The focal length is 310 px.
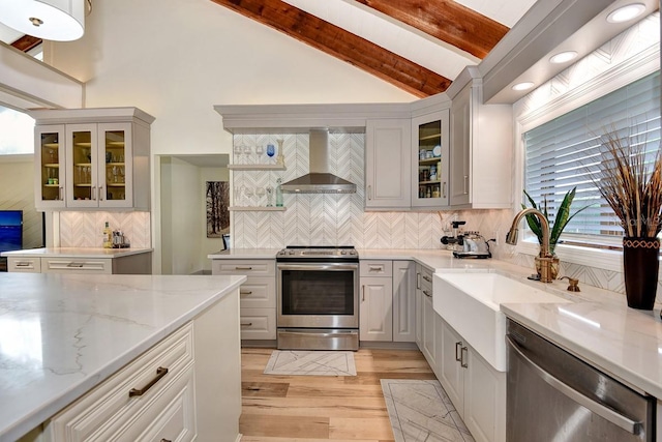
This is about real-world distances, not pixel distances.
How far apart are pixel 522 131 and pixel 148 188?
401 cm

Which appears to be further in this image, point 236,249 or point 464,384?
point 236,249

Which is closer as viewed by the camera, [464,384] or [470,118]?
[464,384]

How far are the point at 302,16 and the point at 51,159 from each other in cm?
332

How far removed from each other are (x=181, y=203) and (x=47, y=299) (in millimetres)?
4048

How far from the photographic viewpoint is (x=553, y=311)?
123 centimetres

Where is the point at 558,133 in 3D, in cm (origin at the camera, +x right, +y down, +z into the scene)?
(149, -58, 206)

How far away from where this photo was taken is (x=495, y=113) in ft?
8.37

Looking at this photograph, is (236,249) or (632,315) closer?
(632,315)

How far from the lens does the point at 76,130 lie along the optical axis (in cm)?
358

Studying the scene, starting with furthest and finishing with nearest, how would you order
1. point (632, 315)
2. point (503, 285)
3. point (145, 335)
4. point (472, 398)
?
point (503, 285)
point (472, 398)
point (632, 315)
point (145, 335)

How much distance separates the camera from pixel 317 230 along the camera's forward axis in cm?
370

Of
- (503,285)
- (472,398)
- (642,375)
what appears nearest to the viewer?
(642,375)

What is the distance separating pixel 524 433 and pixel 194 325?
135 cm

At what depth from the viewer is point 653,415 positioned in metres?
0.73

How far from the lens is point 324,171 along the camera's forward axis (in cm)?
353

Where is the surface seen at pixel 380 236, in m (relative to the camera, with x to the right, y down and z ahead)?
(0.57, 0.18, 3.67)

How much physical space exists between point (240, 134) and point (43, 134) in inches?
87.9

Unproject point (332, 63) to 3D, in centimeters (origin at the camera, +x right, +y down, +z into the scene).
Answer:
(2, -187, 374)

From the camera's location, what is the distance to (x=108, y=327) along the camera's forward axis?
977 mm

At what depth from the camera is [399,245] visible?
3664mm

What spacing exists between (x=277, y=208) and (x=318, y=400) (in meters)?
1.96

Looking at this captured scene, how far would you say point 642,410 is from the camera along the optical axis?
2.44 ft
